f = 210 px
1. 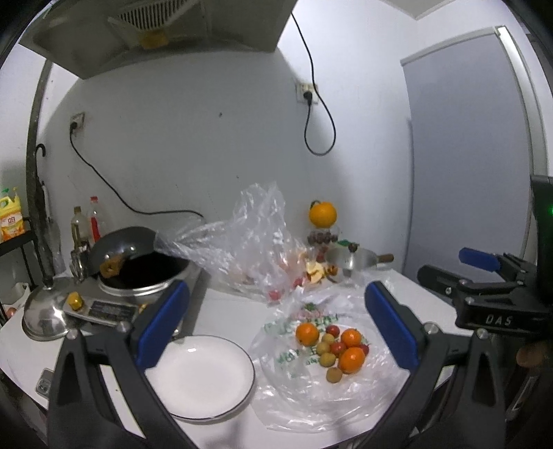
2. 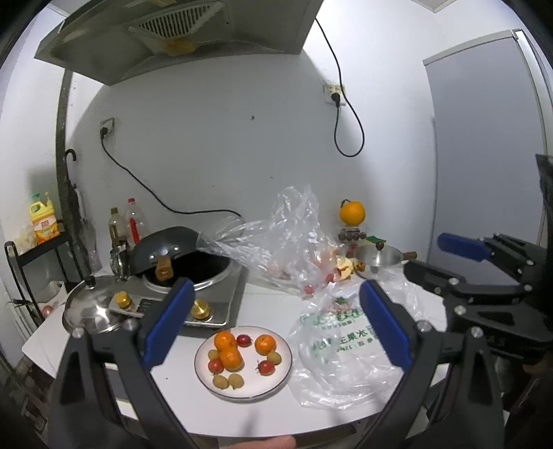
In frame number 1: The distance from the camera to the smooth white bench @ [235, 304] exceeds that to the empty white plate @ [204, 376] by 0.229 m.
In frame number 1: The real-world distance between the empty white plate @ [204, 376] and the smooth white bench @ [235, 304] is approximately 0.235 m.
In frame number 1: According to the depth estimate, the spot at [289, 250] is 0.539 m from the camera.
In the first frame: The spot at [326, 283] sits 0.584 m from the camera.
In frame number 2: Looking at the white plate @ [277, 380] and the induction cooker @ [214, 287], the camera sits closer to the white plate.
